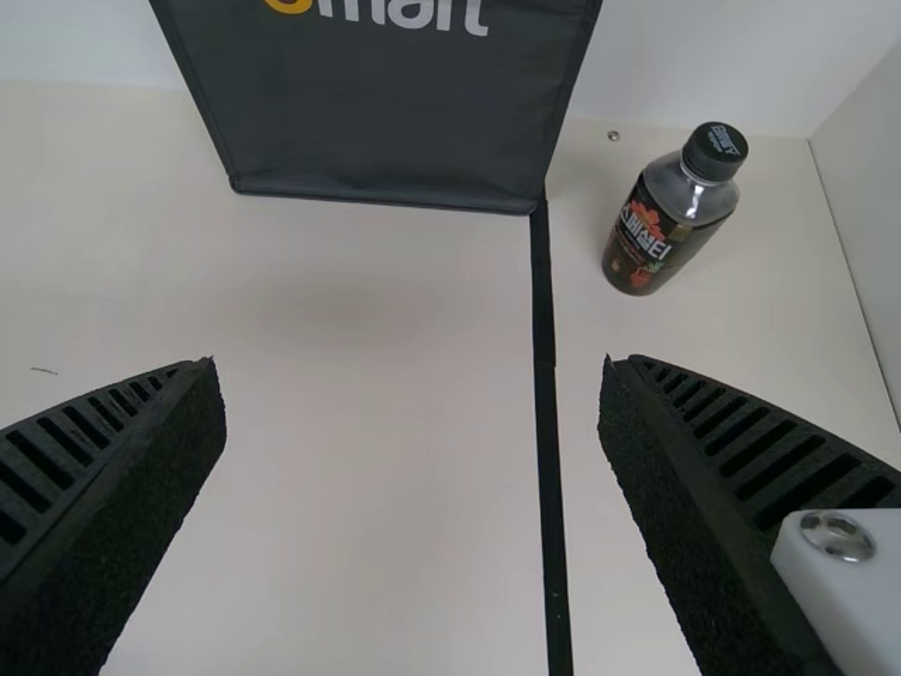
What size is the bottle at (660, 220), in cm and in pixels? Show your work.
Actual size ~ 16.2 cm
Edges: (608, 278), (741, 134)
Size in the image = sqrt((741 - 608)**2 + (278 - 134)**2) = 196 px
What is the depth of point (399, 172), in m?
0.498
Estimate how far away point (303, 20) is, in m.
0.369
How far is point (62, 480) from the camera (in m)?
0.076
